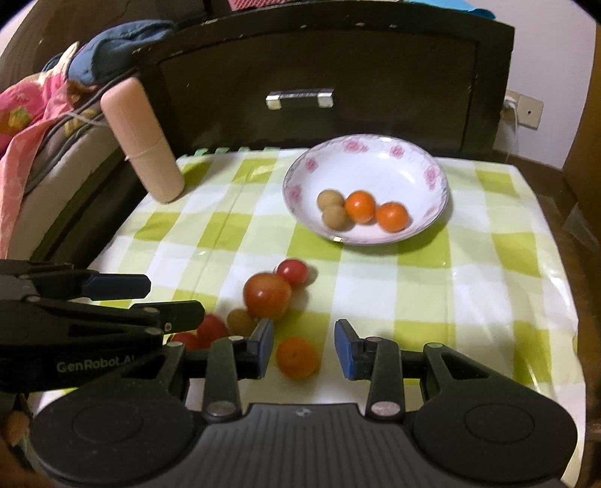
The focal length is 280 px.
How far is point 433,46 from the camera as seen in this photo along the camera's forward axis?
0.227m

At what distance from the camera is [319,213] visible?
30.2 cm

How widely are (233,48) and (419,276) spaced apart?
363mm

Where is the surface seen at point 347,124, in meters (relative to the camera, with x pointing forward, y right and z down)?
(0.351, 0.061, -0.188)

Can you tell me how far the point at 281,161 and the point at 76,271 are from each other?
12.12 inches

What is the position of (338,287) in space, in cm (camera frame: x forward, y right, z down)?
(25.6, 3.2, 2.5)

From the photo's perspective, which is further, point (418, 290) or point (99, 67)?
point (99, 67)

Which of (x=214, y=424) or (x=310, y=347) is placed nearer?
(x=214, y=424)

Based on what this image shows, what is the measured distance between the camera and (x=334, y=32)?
0.817 ft

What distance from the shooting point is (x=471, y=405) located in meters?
0.052

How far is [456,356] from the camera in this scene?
0.076 meters

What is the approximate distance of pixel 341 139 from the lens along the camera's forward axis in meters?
0.341

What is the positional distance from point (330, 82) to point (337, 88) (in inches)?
0.52

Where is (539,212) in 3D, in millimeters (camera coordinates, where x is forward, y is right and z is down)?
(245, 286, -58)

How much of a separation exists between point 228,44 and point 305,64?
0.112 metres

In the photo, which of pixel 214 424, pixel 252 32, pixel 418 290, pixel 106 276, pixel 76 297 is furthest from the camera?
pixel 252 32

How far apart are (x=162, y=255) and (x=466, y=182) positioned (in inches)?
15.21

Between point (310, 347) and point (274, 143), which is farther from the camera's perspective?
point (274, 143)

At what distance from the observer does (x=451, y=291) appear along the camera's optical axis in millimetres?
230

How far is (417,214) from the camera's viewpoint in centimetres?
27.6

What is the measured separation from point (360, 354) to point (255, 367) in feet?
0.128

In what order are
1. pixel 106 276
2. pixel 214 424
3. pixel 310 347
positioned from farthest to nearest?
pixel 310 347 > pixel 106 276 > pixel 214 424

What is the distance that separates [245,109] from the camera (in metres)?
0.368
